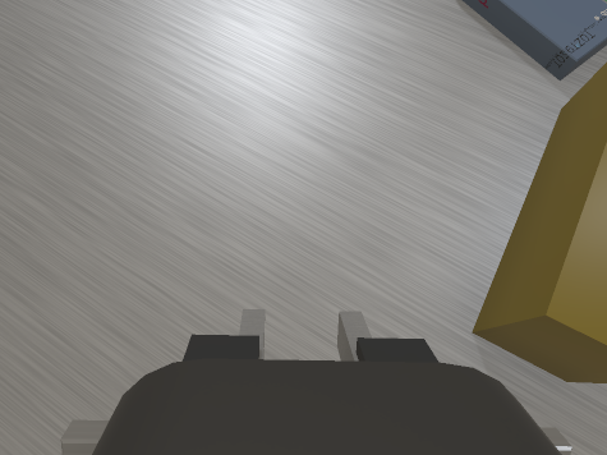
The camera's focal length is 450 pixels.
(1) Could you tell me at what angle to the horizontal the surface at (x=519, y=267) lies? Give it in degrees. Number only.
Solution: 90
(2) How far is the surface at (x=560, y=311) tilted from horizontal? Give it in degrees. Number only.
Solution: 0
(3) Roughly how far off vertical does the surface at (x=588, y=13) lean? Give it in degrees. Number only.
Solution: 90
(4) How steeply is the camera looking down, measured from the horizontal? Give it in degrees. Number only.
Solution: 73
